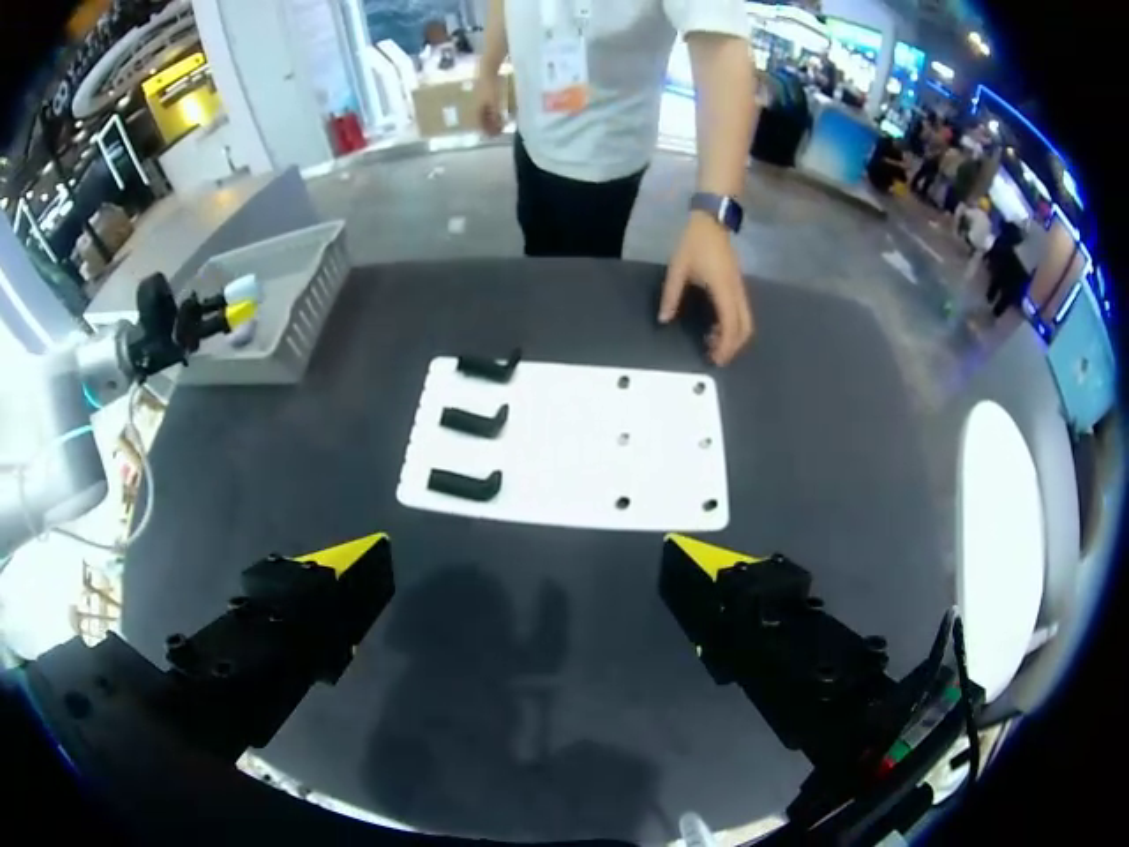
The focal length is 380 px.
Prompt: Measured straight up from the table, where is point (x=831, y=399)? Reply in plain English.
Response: Its height is 0.0 centimetres.

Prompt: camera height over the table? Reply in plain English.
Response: The camera is at 31.4 centimetres.

